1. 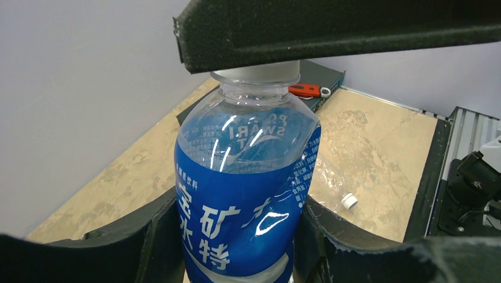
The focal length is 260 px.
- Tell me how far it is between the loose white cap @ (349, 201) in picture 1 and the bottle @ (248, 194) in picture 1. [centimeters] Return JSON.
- {"answer_cm": 49.8}
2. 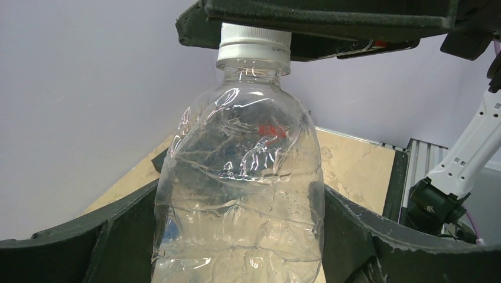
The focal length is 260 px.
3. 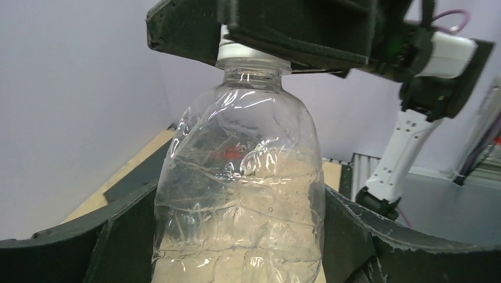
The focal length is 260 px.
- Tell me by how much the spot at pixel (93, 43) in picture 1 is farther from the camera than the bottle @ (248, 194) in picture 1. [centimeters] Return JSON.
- {"answer_cm": 46.5}
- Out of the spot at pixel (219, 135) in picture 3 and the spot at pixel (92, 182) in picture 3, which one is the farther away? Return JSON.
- {"answer": "spot at pixel (92, 182) in picture 3"}
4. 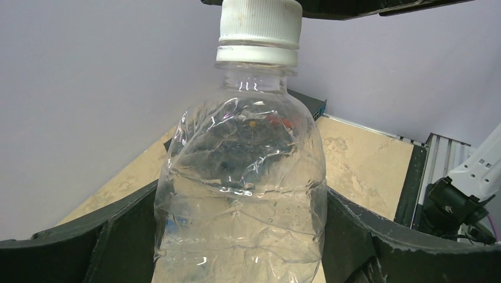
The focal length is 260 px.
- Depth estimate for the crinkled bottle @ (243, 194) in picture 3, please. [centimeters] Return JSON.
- {"answer_cm": 9.2}
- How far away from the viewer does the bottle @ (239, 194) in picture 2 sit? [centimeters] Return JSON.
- {"answer_cm": 9.3}
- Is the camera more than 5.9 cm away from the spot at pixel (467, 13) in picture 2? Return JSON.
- {"answer": true}
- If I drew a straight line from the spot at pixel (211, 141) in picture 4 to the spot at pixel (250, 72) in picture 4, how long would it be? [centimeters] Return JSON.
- {"answer_cm": 2.8}
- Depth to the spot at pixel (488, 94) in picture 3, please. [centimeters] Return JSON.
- {"answer_cm": 63.0}
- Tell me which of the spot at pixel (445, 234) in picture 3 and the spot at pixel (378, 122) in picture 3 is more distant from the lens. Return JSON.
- {"answer": "spot at pixel (378, 122) in picture 3"}
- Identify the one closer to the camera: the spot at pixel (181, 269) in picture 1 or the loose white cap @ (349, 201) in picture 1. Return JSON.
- {"answer": "spot at pixel (181, 269) in picture 1"}
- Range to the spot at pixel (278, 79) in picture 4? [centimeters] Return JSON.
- {"answer_cm": 9.5}
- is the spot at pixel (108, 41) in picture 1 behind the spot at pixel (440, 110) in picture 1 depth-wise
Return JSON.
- {"answer": false}
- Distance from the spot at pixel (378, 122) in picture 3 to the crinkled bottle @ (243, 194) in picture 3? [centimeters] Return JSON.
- {"answer_cm": 80.0}
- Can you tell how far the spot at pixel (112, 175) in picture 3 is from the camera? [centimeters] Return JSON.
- {"answer_cm": 82.7}
